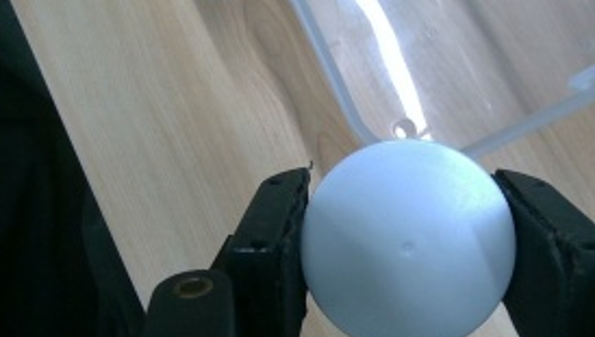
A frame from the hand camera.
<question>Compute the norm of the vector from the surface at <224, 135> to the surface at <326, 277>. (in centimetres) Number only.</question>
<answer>20.8</answer>
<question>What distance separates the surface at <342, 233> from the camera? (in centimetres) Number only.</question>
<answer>8.4</answer>
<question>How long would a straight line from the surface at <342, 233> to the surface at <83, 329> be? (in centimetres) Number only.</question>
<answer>34.0</answer>
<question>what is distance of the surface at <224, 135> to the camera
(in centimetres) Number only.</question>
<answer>28.4</answer>
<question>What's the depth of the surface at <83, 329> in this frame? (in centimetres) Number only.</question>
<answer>36.4</answer>
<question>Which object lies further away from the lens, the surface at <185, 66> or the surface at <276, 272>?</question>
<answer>surface at <185, 66></answer>
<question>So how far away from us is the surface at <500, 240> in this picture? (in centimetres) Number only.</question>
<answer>8.2</answer>
